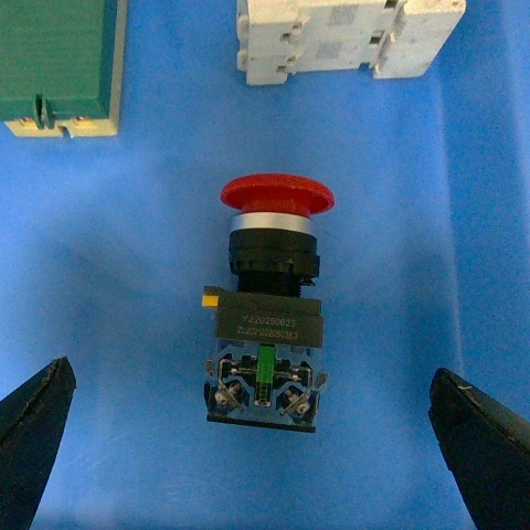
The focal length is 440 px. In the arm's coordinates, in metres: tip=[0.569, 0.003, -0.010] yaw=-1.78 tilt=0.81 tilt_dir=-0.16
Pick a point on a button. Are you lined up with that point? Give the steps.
Button: at (271, 298)
Where the gripper would land, going straight down: (237, 372)
Error right in the image: about 0.011 m
Error up in the image: about 0.022 m
Image right, in the arm's axes = (cos(yaw), sin(yaw)) = (cos(-1.78), sin(-1.78)) = (-0.208, -0.978)
Image up, in the arm's axes = (-sin(yaw), cos(yaw)) = (0.978, -0.208)
Move = error right * image right + error up * image up = 0.011 * (-0.208, -0.978) + 0.022 * (0.978, -0.208) = (0.019, -0.015) m
New position = tip + move = (0.569, 0.003) + (0.019, -0.015) = (0.588, -0.012) m
Distance to move = sqrt(0.019^2 + (-0.015)^2) = 0.024 m
Lined up (within 0.02 m)? 0.024 >= 0.02, so no
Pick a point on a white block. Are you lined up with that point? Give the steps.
White block: at (348, 39)
Where the gripper would land, going straight down: (237, 372)
Error right in the image: about 0.042 m
Error up in the image: about 0.119 m
Image right, in the arm's axes = (cos(yaw), sin(yaw)) = (cos(-1.78), sin(-1.78)) = (-0.208, -0.978)
Image up, in the arm's axes = (-sin(yaw), cos(yaw)) = (0.978, -0.208)
Move = error right * image right + error up * image up = 0.042 * (-0.208, -0.978) + 0.119 * (0.978, -0.208) = (0.108, -0.066) m
New position = tip + move = (0.569, 0.003) + (0.108, -0.066) = (0.677, -0.063) m
Distance to move = sqrt(0.108^2 + (-0.066)^2) = 0.127 m
Lined up (within 0.02 m)? 0.127 >= 0.02, so no
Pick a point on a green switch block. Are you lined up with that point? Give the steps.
Green switch block: at (55, 66)
Where the gripper would land, going straight down: (237, 372)
Error right in the image: about -0.063 m
Error up in the image: about 0.105 m
Image right, in the arm's axes = (cos(yaw), sin(yaw)) = (cos(-1.78), sin(-1.78)) = (-0.208, -0.978)
Image up, in the arm's axes = (-sin(yaw), cos(yaw)) = (0.978, -0.208)
Move = error right * image right + error up * image up = -0.063 * (-0.208, -0.978) + 0.105 * (0.978, -0.208) = (0.116, 0.040) m
New position = tip + move = (0.569, 0.003) + (0.116, 0.040) = (0.685, 0.043) m
Distance to move = sqrt(0.116^2 + 0.040^2) = 0.123 m
Lined up (within 0.02 m)? 0.123 >= 0.02, so no
